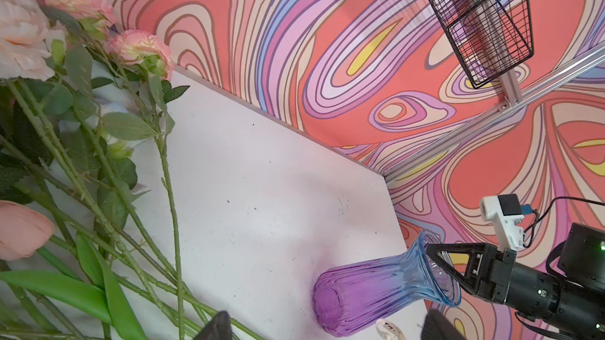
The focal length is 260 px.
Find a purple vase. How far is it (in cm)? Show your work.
Location: (407, 276)
Edge pixels: (317, 318), (440, 268)
Size in the image = √((440 − 317)² + (318 − 268)²) = 133 px
Real size ≈ 20.9 cm
Depth = focal length × real size ÷ size in the image = 260 × 20.9 ÷ 133 = 40.9 cm
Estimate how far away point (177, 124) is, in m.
0.414
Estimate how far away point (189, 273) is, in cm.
33.0
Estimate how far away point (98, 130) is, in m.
0.278
